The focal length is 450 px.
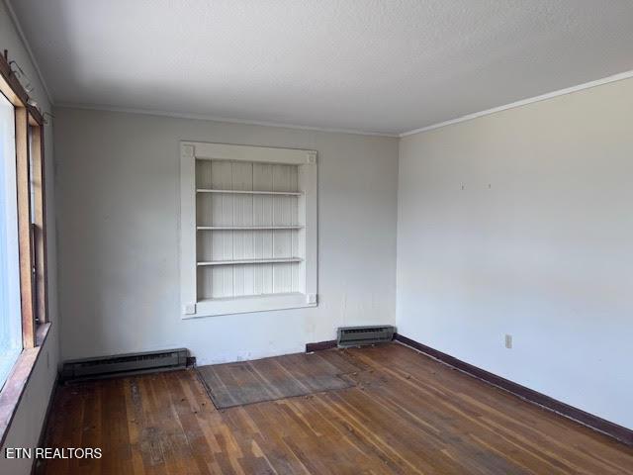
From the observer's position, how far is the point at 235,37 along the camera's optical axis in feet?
7.73

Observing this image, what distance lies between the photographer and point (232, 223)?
4.59 meters

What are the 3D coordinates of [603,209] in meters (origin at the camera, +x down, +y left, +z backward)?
(-0.19, -1.95, -3.08)

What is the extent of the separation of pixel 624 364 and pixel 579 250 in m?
0.80

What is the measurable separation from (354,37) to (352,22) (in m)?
0.18

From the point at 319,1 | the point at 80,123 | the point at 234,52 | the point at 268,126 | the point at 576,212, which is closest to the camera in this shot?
the point at 319,1

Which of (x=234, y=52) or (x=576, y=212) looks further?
(x=576, y=212)

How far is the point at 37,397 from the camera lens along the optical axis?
2.63 meters

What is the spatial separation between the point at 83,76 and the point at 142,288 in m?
1.88

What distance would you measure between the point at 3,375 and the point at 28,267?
26.1 inches

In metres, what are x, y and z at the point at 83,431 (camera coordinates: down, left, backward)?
(1.29, 1.55, -3.01)

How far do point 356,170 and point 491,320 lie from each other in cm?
210

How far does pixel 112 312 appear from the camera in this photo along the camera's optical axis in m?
4.02

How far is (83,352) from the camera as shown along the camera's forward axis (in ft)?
12.9

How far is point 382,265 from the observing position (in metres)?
5.20

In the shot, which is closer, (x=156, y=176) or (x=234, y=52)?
(x=234, y=52)

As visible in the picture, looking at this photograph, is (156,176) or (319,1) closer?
(319,1)

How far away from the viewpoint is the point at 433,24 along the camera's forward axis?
2.19 m

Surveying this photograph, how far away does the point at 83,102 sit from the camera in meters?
3.76

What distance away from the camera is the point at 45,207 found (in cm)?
308

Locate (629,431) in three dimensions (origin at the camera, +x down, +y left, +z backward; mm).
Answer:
(1261, -2032, -2939)

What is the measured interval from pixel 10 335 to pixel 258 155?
268 cm

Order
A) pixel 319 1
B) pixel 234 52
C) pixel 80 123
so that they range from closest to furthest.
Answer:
pixel 319 1 → pixel 234 52 → pixel 80 123
